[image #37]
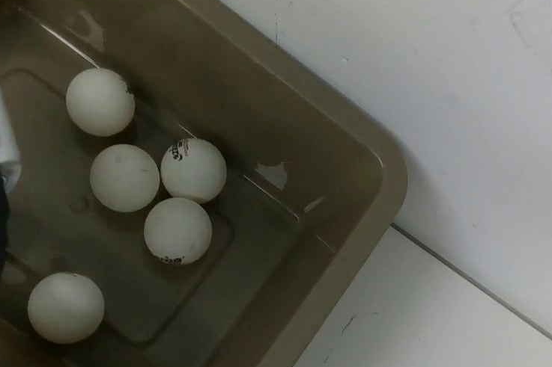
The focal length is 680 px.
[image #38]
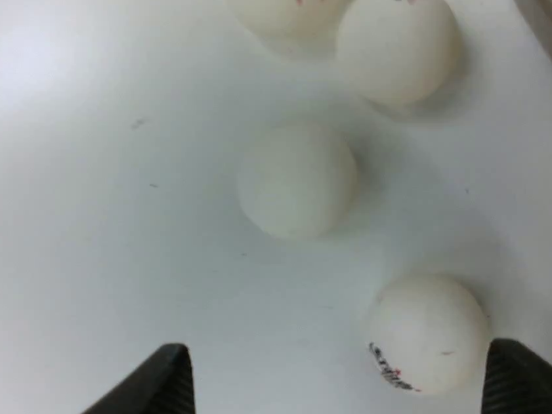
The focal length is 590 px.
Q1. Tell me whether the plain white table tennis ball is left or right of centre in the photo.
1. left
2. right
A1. 2. right

